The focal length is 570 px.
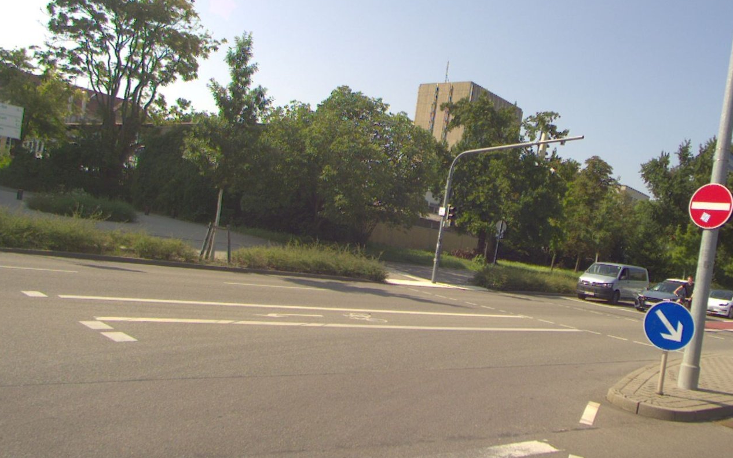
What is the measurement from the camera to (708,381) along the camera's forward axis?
805 centimetres

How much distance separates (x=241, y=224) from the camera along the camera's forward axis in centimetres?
3638

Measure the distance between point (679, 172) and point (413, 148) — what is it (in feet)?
175

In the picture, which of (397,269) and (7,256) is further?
(397,269)

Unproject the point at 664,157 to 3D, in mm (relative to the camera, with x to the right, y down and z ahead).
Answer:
(37801, -8768, 69938)

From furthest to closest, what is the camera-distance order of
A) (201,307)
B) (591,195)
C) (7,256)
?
(591,195), (7,256), (201,307)

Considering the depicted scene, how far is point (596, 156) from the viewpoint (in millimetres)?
53514

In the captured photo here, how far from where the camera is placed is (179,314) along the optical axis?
886 centimetres

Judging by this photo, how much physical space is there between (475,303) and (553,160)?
2630 centimetres

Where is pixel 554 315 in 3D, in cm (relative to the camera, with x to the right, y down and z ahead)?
(574, 254, 1689)

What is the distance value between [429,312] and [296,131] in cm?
1661

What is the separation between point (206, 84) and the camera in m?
17.4

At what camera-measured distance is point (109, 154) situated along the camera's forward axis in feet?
148

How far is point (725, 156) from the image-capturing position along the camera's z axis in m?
66.0

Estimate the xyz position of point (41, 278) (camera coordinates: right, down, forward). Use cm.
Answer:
(-575, 86, 1066)

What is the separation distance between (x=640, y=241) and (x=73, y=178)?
55343 millimetres

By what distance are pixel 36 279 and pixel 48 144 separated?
4081 cm

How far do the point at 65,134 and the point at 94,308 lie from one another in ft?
158

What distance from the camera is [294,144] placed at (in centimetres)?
2812

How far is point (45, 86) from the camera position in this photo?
50.7m

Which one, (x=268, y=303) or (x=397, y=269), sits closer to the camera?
(x=268, y=303)

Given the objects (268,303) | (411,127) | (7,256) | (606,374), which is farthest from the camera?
(411,127)

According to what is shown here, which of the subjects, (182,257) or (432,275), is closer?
(182,257)
